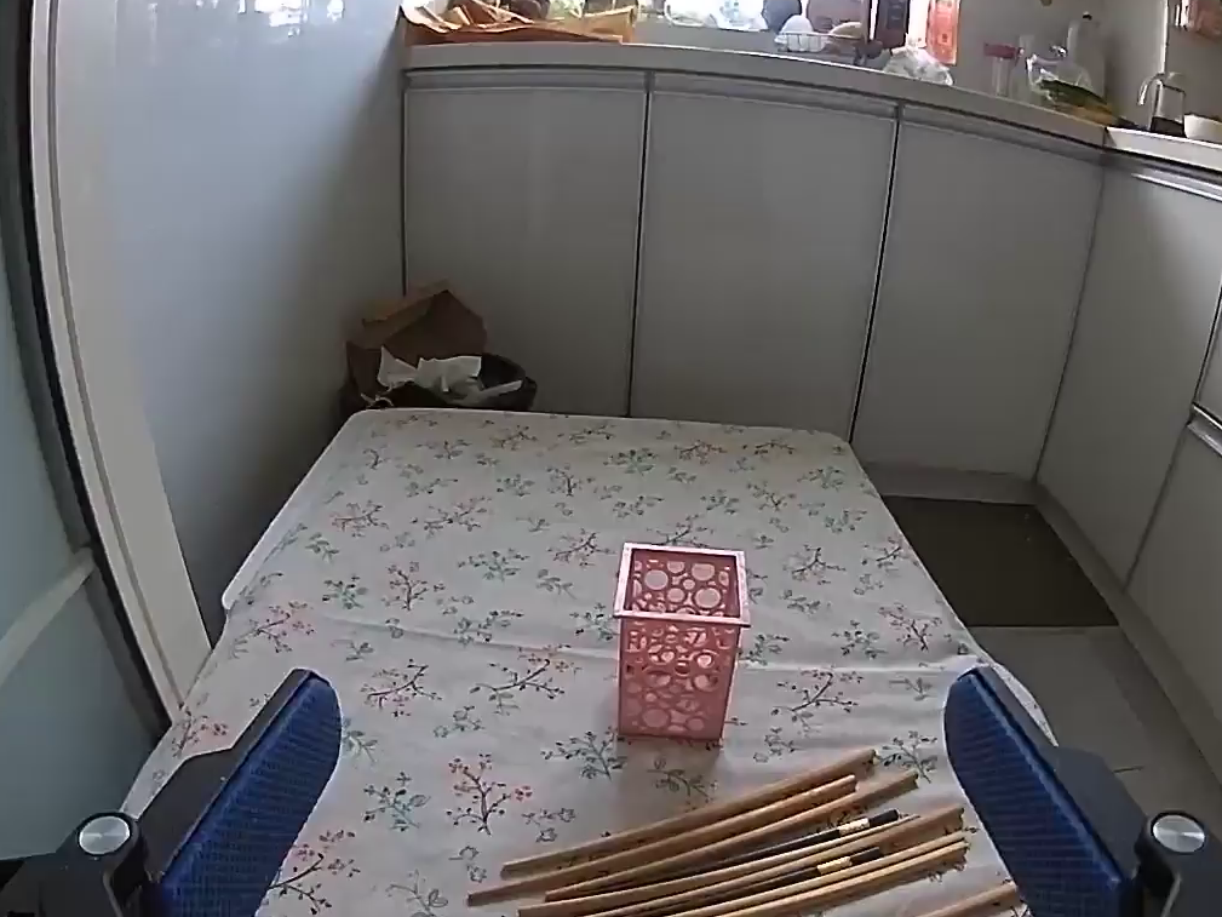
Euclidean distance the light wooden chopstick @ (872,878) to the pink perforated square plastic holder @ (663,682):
16.8 centimetres
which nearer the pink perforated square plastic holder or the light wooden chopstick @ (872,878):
the light wooden chopstick
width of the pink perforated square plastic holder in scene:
6.7 centimetres
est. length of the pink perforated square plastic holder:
12.0 centimetres
